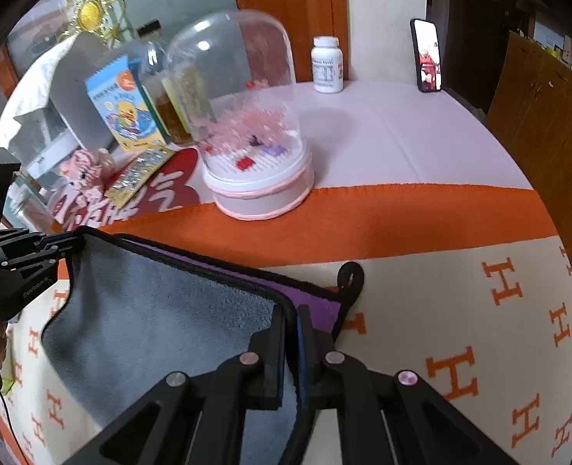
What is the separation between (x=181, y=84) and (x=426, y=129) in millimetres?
315

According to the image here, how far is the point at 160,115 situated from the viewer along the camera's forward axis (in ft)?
0.873

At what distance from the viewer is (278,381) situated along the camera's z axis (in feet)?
0.222

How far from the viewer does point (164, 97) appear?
0.239 m

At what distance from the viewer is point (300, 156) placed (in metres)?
0.196

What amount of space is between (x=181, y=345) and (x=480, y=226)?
29.7 centimetres

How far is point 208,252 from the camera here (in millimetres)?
206

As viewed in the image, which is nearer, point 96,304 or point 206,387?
point 206,387

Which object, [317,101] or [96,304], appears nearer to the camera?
[96,304]

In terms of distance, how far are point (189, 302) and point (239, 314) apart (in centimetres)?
4.5

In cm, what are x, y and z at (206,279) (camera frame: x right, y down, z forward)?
(-6.1, 3.5, 17.1)

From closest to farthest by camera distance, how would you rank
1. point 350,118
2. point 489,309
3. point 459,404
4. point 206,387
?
point 206,387 < point 459,404 < point 489,309 < point 350,118

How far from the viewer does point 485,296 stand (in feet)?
0.481

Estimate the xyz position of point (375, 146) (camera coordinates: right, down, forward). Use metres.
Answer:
(0.107, -0.105, 0.259)

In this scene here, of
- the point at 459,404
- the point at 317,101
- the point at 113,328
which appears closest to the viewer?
the point at 459,404

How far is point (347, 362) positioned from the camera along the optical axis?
0.071 meters

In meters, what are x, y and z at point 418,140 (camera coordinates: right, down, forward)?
(0.175, -0.126, 0.262)

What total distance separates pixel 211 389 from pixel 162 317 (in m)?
0.135

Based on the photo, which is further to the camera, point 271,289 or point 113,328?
point 113,328

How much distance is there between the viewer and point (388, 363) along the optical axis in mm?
137

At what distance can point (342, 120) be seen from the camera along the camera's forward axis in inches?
11.73

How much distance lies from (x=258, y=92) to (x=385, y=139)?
190mm

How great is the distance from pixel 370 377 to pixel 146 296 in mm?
189
